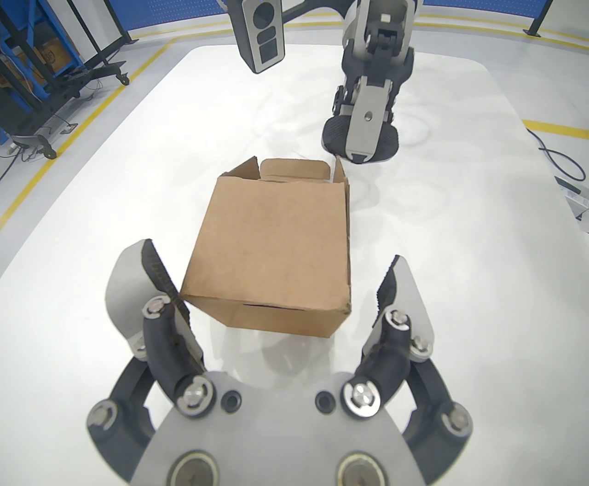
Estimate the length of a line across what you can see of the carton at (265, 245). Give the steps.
Physical span ≈ 7.9 cm
Endpoints: (195, 243), (349, 249)
Apparent span = √((349 − 195)² + (249 − 243)²) = 154 px
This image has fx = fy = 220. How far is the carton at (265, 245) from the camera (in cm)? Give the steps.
Distance from the camera = focal length × physical span / apparent span = 220 × 7.9 / 154 = 11.3 cm
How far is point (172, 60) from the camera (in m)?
2.033
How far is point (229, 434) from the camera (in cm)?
5.1
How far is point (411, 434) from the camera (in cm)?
6.4
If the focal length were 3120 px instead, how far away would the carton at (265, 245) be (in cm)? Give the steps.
Distance from the camera = focal length × physical span / apparent span = 3120 × 7.9 / 154 = 160.1 cm
